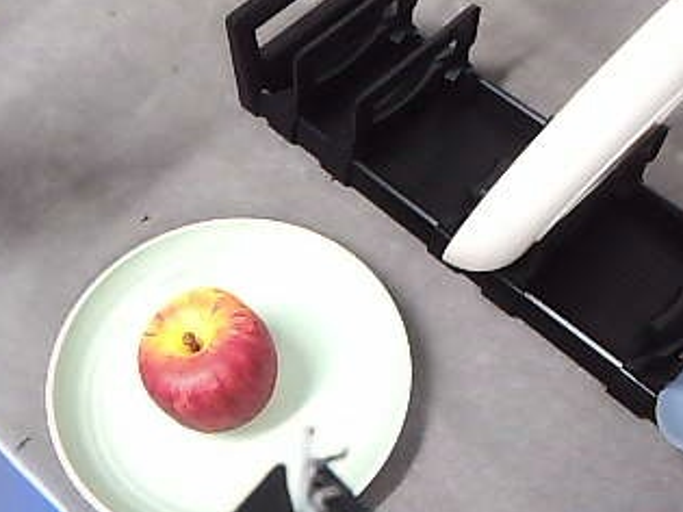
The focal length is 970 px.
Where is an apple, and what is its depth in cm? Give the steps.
Pixel: (207, 356)
Endpoints: (159, 311), (259, 411)
Apparent size = sqrt((259 - 159)^2 + (411 - 311)^2) = 141 px
Real size: about 7.3 cm
Distance = focal length * real size / apparent size = 970 * 7.3 / 141 = 50.2 cm
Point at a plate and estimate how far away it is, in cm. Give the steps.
Pixel: (163, 478)
Endpoints: (53, 434), (400, 315)
Apparent size = sqrt((400 - 53)^2 + (434 - 315)^2) = 367 px
Real size: about 20.0 cm
Distance = focal length * real size / apparent size = 970 * 20.0 / 367 = 52.9 cm
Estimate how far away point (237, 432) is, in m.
0.532
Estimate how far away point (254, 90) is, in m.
0.634
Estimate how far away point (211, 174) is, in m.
0.632
